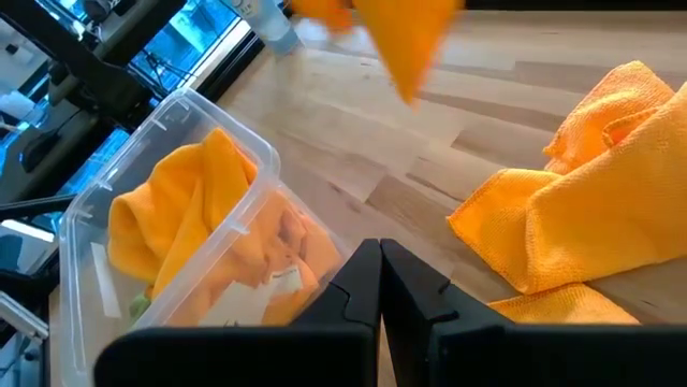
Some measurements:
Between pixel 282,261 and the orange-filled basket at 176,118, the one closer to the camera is pixel 282,261.
